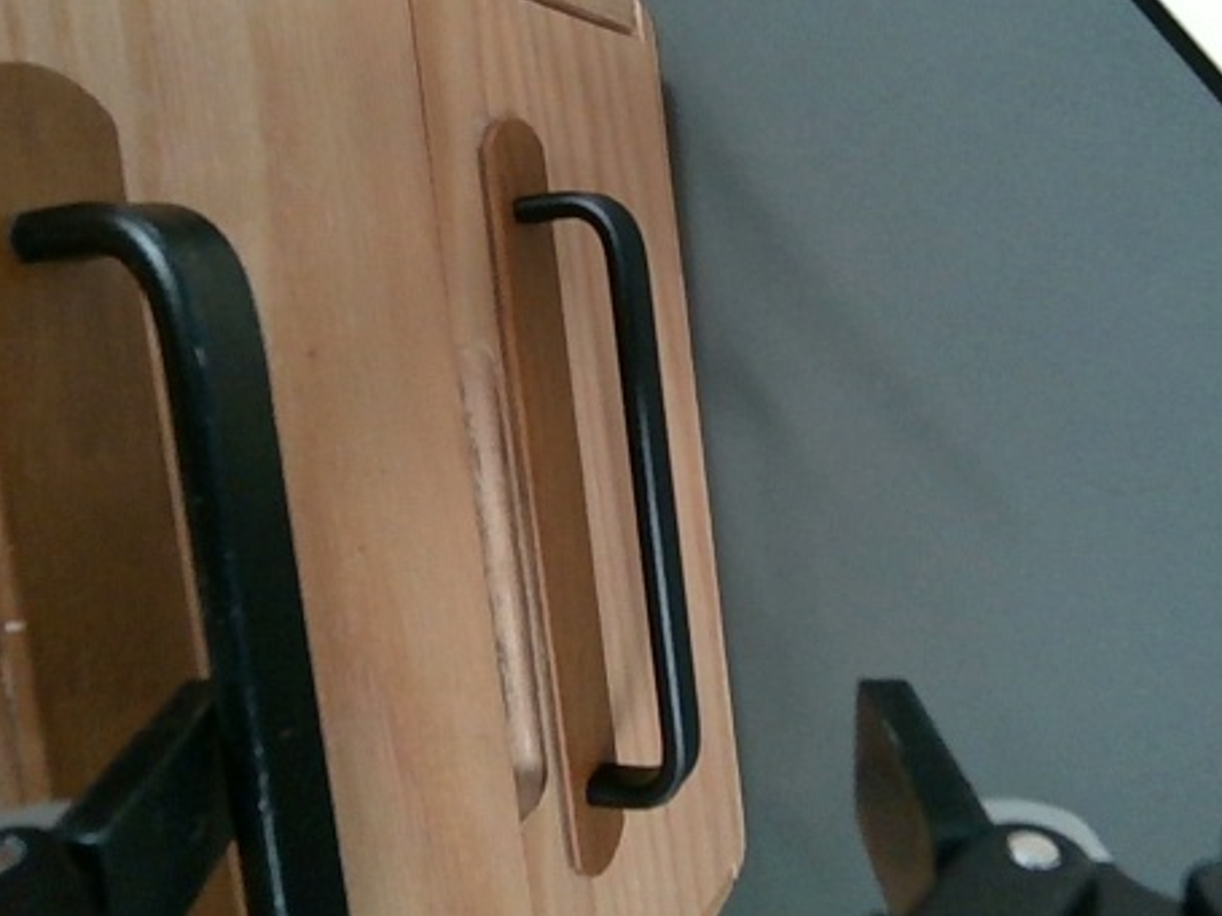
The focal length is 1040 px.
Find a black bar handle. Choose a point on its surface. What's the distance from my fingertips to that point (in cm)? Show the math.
Where the fingertips would meet: pixel (540, 698), depth: about 15.5 cm
Black bar handle: pixel (173, 248), depth: about 13.1 cm
Forward = object depth - fingertip depth = 13.1 - 15.5 = -2.4 cm
Right of the fingertips: about -4.5 cm
Down from the fingertips: about -6.5 cm
Straight-line distance = sqrt(forward^2 + right^2 + down^2) = sqrt((-2.4)^2 + (-4.5)^2 + (-6.5)^2) = 8.3 cm
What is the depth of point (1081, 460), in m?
0.351
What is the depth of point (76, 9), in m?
0.156
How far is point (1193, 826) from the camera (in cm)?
35.0
